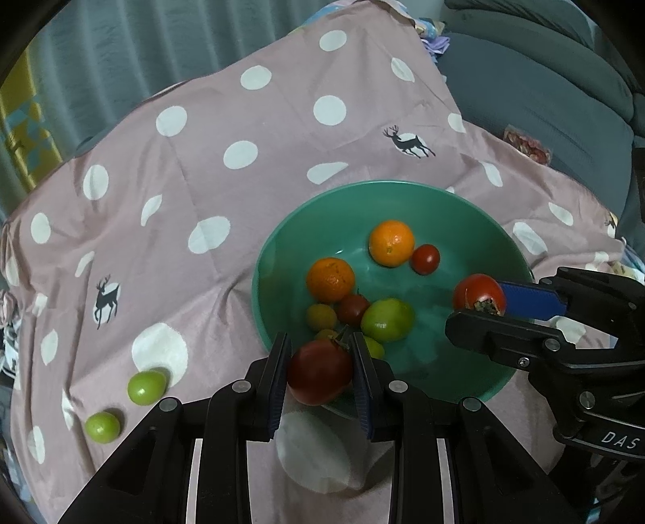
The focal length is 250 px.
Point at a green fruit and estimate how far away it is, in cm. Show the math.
Location: (386, 325)
Endpoints: (377, 341), (399, 299)
Apparent span = √((399 - 377)² + (341 - 299)²) = 47 px
Real span ≈ 3.7 cm
Distance from the camera = focal length · real span / apparent span = 250 · 3.7 / 47 = 19.7 cm
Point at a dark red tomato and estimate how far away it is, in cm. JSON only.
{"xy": [320, 373], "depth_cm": 9.5}
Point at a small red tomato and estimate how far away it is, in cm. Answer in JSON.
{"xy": [424, 259], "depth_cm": 22.9}
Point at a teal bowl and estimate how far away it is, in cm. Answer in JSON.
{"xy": [282, 242], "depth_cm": 20.0}
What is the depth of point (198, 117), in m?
0.384
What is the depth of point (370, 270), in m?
0.250
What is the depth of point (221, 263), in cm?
28.2
